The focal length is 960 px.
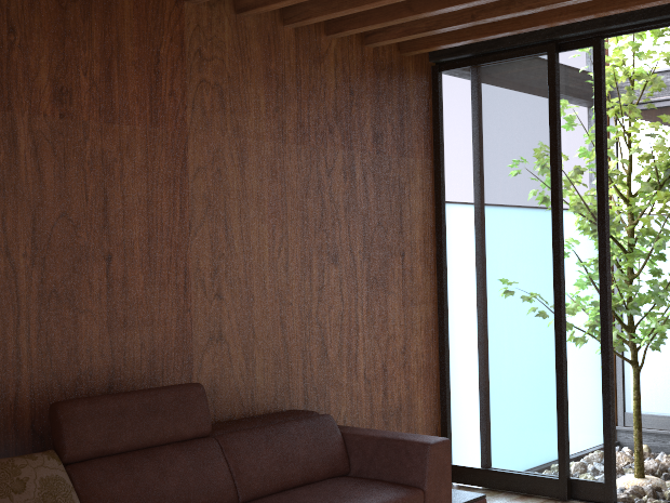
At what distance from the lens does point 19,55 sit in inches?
136

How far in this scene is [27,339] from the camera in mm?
3444

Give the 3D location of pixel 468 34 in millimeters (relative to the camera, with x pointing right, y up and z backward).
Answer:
(661, 1076, -4721)

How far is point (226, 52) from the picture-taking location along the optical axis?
4.15m

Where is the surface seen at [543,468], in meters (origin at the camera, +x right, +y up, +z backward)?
(1.05, -1.10, -4.76)

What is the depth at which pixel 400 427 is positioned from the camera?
4.93 m

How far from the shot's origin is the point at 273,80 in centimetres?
435

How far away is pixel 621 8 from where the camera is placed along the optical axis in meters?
4.15

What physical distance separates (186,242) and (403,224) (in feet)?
4.65

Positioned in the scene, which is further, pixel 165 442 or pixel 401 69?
pixel 401 69

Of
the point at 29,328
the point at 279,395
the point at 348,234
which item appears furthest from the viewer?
the point at 348,234

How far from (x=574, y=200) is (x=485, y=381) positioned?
106cm

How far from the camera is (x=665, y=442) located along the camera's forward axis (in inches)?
254

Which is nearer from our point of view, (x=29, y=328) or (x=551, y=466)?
(x=29, y=328)

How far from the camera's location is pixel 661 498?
519 cm

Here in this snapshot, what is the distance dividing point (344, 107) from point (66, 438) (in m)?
2.15

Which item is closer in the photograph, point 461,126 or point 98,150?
point 98,150

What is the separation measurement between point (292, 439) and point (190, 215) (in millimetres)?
1005

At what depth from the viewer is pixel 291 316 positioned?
4.38 metres

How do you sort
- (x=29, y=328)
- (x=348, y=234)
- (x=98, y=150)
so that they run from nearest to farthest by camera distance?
(x=29, y=328)
(x=98, y=150)
(x=348, y=234)

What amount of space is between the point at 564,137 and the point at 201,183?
1.86 metres

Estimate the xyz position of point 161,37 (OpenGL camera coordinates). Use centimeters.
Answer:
(-69, 86, -391)

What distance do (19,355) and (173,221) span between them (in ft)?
2.71
